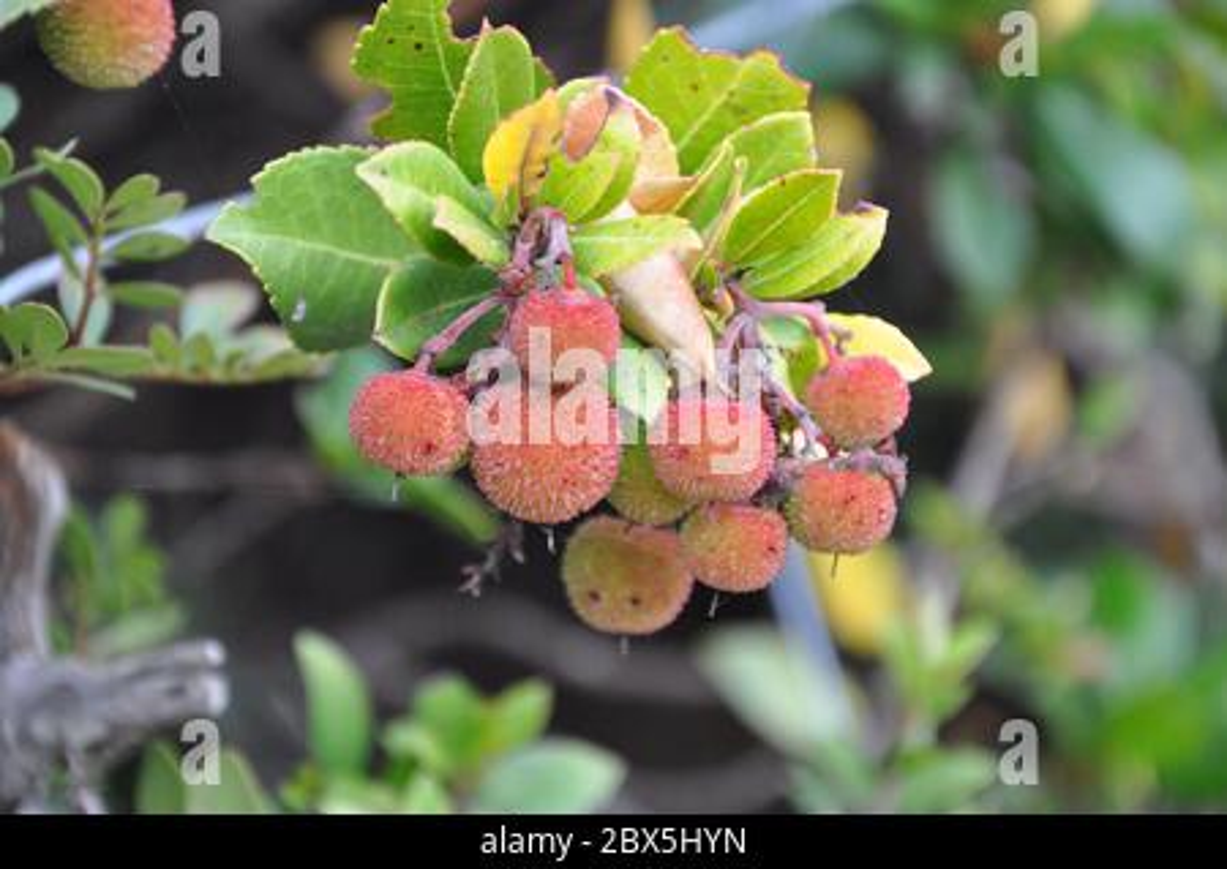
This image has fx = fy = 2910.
Question: Is the green unripe fruit located at (625, 576) nearer than 100 cm to the camera or not?
Answer: yes

Question: Is the cluster of fruit located at (653, 467) nearer than 30 cm to the camera or not?
Answer: no

Question: Is the green leaf located at (317, 246) nearer than 100 cm to the camera or not?
Answer: yes

